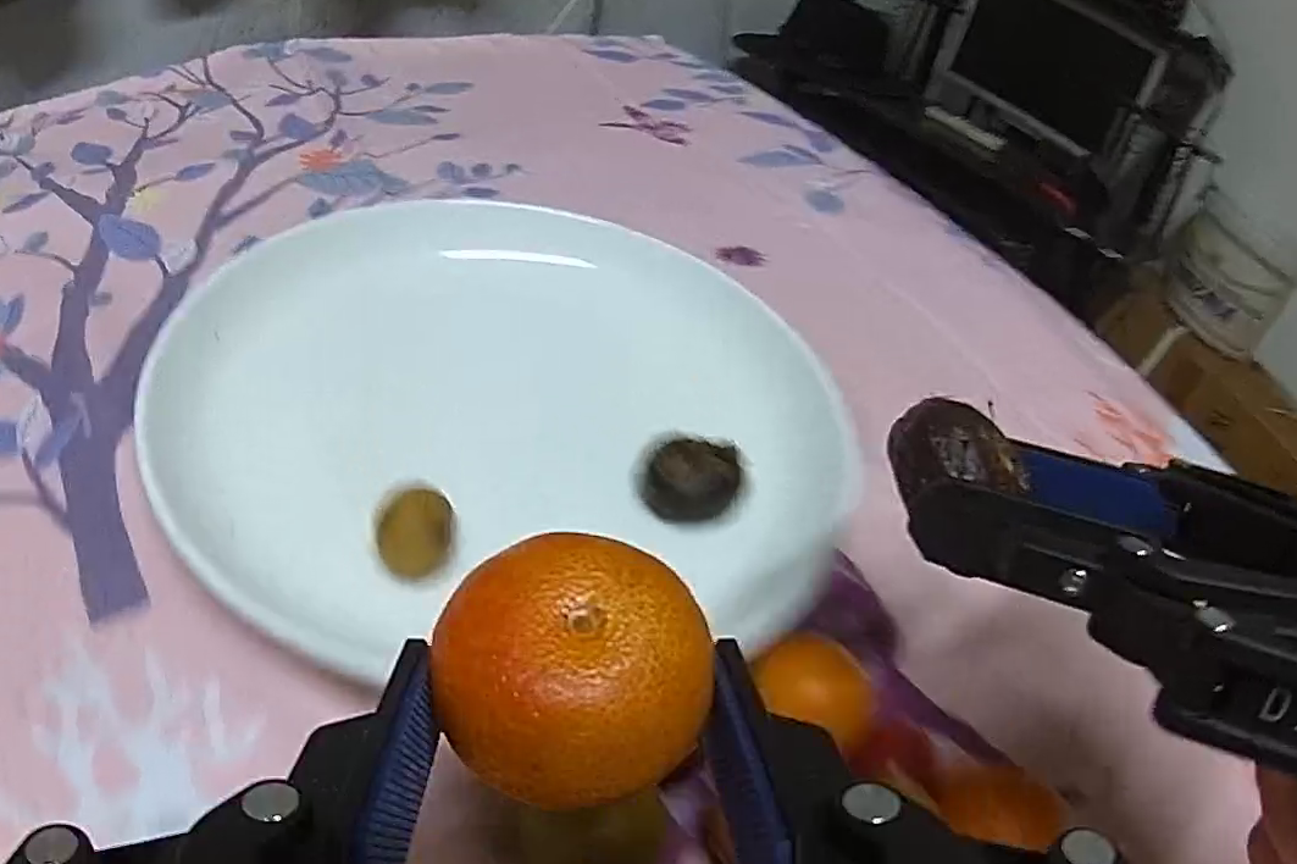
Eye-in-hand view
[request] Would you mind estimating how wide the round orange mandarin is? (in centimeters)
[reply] 4.2 cm
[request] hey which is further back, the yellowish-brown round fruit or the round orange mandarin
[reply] the yellowish-brown round fruit
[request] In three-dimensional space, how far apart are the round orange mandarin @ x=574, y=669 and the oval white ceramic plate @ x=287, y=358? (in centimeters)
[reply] 22.6 cm
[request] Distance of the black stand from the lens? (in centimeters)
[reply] 89.5 cm
